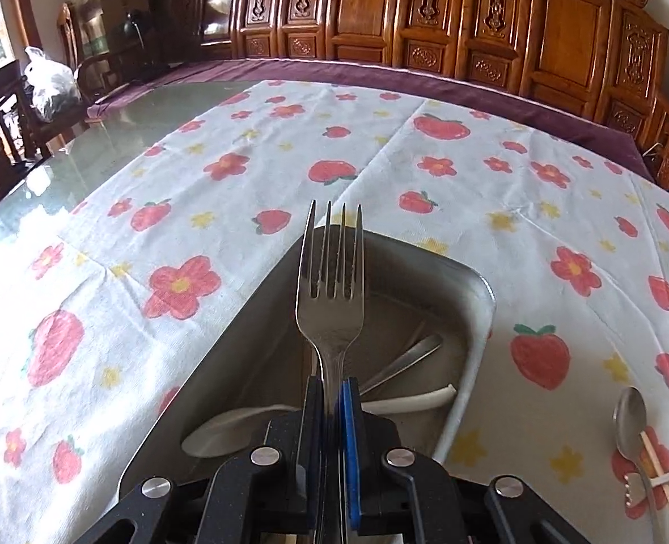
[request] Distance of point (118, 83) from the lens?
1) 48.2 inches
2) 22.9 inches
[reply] 1)
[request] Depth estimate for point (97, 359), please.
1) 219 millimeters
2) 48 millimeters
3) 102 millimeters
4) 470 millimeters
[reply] 1)
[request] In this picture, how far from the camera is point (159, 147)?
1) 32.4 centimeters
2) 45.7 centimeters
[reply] 2)
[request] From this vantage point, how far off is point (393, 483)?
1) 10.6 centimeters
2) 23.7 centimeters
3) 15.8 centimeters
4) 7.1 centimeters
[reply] 4)
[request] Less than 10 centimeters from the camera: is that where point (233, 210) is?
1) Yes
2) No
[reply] 2)
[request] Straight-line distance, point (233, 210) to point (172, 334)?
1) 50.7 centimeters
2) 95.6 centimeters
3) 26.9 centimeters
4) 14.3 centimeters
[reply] 4)
